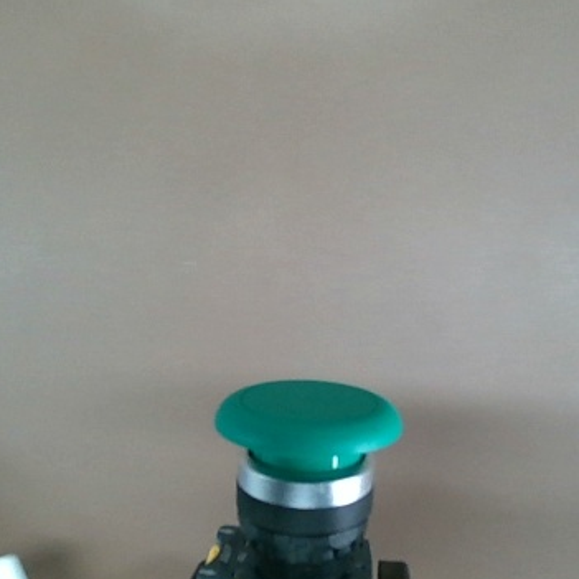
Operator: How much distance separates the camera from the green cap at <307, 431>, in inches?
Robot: 5.0
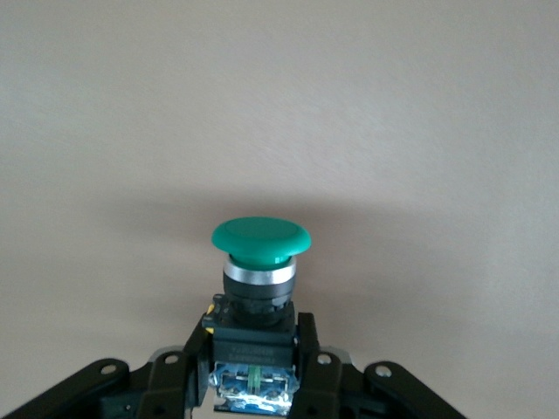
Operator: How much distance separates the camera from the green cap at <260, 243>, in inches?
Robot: 5.1
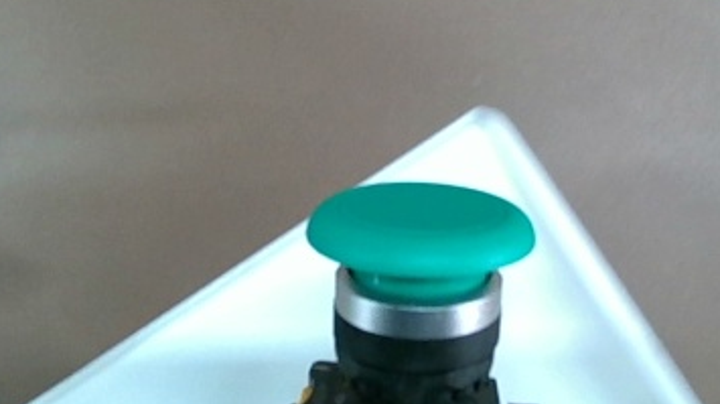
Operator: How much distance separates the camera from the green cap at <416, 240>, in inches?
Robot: 5.1
